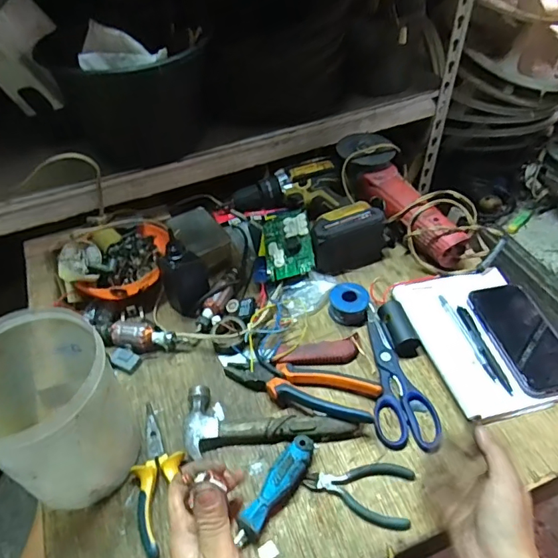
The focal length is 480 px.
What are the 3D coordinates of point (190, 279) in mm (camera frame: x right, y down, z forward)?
(-121, 1, 664)

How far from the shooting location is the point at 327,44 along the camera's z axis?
2.709ft

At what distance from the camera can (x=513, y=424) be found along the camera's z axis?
21.68 inches

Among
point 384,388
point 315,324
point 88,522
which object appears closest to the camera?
point 88,522

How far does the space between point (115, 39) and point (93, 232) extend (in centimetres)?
26.5

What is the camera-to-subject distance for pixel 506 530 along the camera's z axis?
359 millimetres

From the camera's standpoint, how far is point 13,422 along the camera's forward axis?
0.54 m

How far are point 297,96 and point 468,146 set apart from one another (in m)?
0.41

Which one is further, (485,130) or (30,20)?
(485,130)

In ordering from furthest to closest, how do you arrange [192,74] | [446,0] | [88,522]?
[446,0], [192,74], [88,522]

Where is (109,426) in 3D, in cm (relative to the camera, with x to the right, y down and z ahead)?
(-16.8, 14.6, 47.7)

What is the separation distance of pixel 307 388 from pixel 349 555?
0.19m

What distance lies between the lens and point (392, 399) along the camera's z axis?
0.57 meters

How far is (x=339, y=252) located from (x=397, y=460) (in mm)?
303

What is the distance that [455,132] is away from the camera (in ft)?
3.37

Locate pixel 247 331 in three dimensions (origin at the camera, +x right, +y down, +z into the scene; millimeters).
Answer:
(-41, 68, 627)

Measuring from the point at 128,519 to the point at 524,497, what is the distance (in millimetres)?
379

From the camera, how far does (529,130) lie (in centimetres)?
100.9

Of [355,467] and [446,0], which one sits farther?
[446,0]

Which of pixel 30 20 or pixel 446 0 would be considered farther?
pixel 446 0

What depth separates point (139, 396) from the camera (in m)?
0.60

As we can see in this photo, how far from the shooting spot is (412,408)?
56.9 cm

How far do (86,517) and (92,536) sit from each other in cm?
2.2
